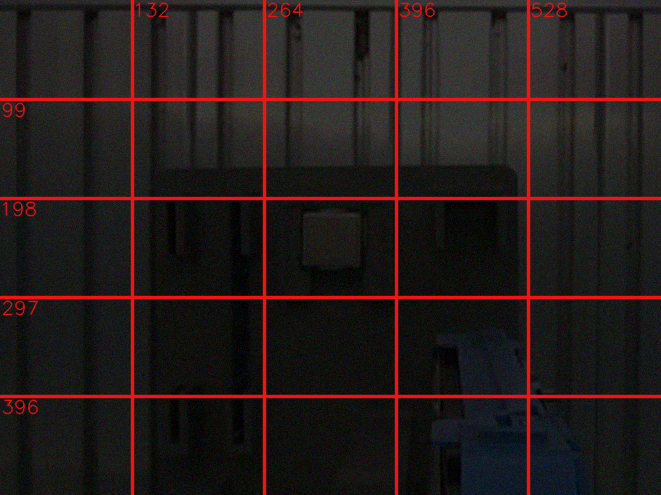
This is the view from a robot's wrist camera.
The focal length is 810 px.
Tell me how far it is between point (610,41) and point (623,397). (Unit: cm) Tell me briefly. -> Roughly 20.9 centimeters in a straight line.
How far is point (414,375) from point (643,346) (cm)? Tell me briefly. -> Looks like 13.6 centimeters.
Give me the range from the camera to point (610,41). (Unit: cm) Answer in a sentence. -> The camera is 45.5 centimeters from point (610,41).
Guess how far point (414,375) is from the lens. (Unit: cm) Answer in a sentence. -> It's 46.8 centimeters away.
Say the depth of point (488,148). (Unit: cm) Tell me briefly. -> 46.6 centimeters.
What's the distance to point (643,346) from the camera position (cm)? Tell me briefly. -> About 45.7 centimeters.
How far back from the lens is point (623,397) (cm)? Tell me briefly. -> 45.9 centimeters or so.
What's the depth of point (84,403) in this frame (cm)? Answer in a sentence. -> It's about 50.6 centimeters away.
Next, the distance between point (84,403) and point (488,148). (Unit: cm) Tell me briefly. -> About 28.2 centimeters, straight-line.
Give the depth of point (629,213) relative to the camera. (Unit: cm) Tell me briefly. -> Roughly 45.9 centimeters from the viewpoint.
